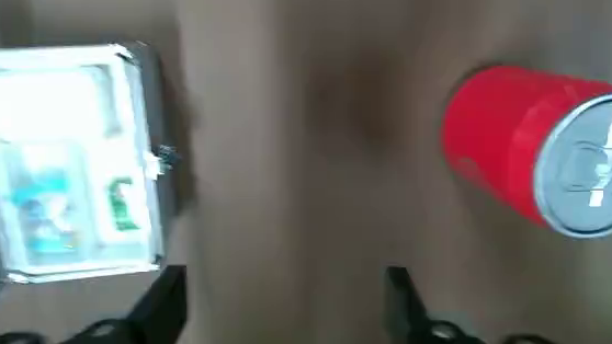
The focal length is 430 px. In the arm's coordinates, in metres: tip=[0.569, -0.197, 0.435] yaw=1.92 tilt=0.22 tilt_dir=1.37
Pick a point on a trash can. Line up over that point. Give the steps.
Trash can: pixel (540, 160)
Spot straight below the gripper: (248, 103)
Error right in the image ≈ 0.297 m
Error up in the image ≈ -0.042 m
Image right, in the arm's axes = (cos(yaw), sin(yaw)) = (cos(1.92), sin(1.92)) = (-0.342, 0.940)
Image up, in the arm's axes = (-sin(yaw), cos(yaw)) = (-0.940, -0.342)
Move = error right × image right + error up × image up = 0.297 × (-0.342, 0.940) + (-0.042) × (-0.940, -0.342) = (-0.062, 0.294) m
Goal = tip + move = (0.569, -0.197) + (-0.062, 0.294) = (0.507, 0.097) m
Length of the move = √((-0.062)² + 0.294²) = 0.300 m
Already lined up (within 0.02 m)? 0.300 ≥ 0.02, so no
